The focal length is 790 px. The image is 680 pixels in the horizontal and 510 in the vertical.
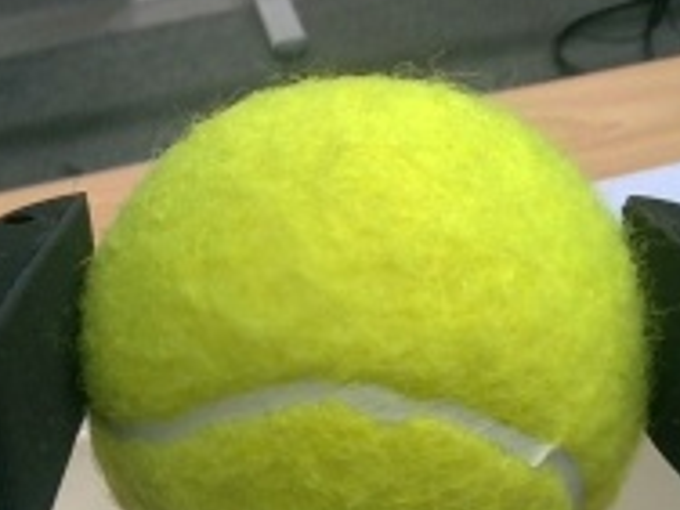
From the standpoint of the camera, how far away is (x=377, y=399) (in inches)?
3.18

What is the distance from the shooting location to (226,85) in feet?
5.005

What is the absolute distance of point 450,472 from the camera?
81 mm

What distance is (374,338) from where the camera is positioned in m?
0.081

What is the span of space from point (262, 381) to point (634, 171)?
0.401 m

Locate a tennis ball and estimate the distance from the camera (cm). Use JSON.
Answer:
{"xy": [367, 359], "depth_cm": 8.1}

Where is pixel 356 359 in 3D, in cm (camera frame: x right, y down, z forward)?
(0.2, 1.1, 8.1)

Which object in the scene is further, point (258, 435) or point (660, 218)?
point (660, 218)

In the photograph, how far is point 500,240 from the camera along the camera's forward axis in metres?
0.086

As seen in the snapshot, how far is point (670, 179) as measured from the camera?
0.405m

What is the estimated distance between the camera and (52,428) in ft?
0.298

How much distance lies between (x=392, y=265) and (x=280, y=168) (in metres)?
0.017

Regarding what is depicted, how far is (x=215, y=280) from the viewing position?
86 millimetres

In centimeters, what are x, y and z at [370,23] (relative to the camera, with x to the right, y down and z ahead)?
(6.1, -47.4, 166.5)

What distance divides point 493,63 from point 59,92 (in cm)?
84.2

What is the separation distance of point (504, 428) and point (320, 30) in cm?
162.8

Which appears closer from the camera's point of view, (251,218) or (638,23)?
(251,218)

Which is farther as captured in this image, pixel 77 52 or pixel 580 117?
pixel 77 52
